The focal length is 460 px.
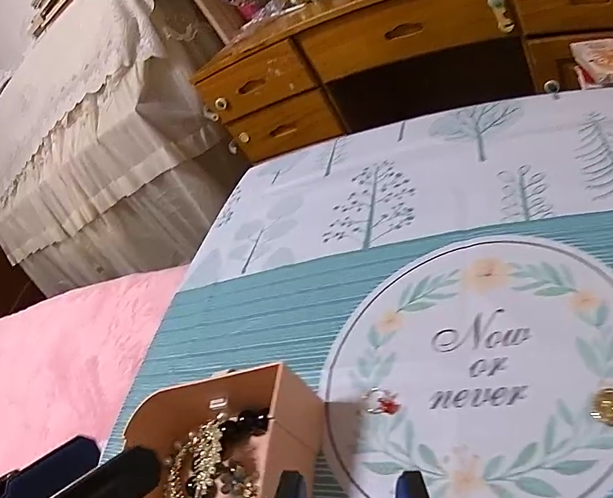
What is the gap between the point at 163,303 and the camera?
2.456 feet

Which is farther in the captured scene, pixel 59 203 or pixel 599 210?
pixel 59 203

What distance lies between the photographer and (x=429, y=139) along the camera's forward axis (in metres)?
0.439

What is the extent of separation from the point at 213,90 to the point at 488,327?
1140mm

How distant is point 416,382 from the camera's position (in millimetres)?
247

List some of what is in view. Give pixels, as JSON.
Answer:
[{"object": "small ring", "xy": [383, 405]}]

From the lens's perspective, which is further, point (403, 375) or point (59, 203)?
point (59, 203)

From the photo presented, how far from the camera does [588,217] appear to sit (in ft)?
0.887

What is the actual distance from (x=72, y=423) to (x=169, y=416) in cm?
50.6

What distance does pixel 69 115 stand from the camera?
55.35 inches

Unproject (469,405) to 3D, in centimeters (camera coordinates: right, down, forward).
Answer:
(8.7, 8.1, 21.9)

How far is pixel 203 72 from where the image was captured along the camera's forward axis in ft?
3.855

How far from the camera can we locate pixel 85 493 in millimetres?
127

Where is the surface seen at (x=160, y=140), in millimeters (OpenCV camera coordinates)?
(-426, -337, 1267)

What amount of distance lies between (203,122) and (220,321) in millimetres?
1086

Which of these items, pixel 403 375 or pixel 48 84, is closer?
pixel 403 375

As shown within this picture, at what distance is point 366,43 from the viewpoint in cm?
98.9

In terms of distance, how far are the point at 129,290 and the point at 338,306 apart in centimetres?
65.5
